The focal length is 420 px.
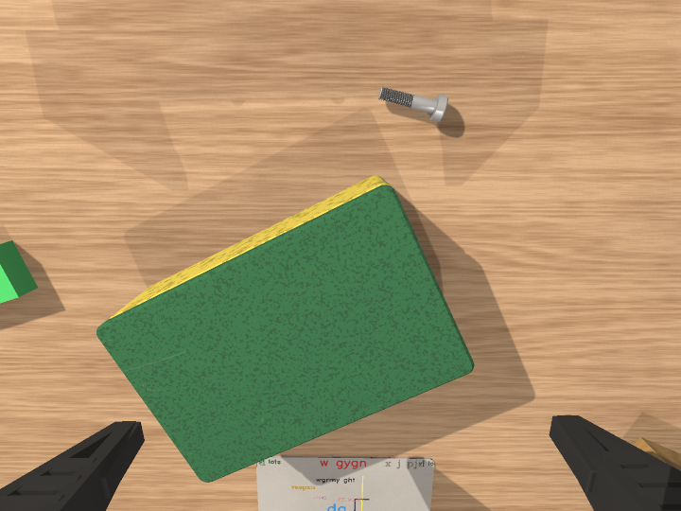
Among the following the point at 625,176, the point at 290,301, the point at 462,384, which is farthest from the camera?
the point at 462,384

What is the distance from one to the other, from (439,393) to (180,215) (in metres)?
0.138

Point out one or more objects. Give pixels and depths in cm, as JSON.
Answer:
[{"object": "sponge", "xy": [289, 333], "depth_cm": 13.8}, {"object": "bolt", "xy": [417, 102], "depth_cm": 15.0}, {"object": "card", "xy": [344, 484], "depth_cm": 20.4}]

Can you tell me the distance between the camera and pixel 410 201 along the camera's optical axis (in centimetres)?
16.7

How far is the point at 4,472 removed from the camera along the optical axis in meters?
0.203

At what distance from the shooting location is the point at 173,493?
0.207 m

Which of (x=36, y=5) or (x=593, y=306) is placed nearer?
(x=36, y=5)

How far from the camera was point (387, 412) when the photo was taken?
0.194 metres

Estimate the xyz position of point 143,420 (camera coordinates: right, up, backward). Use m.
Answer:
(-0.092, -0.077, -0.195)

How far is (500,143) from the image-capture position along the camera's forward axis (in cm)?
16.1

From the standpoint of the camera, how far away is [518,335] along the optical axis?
18.3cm

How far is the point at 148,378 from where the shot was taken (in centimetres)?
14.3

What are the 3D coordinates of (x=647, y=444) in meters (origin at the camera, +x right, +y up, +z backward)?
(0.141, -0.087, -0.192)

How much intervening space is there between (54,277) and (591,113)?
0.226 meters

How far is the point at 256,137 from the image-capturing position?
0.527ft

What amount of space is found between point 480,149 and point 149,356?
142 millimetres

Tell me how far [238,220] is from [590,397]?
0.177 metres

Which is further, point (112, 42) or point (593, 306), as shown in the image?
point (593, 306)
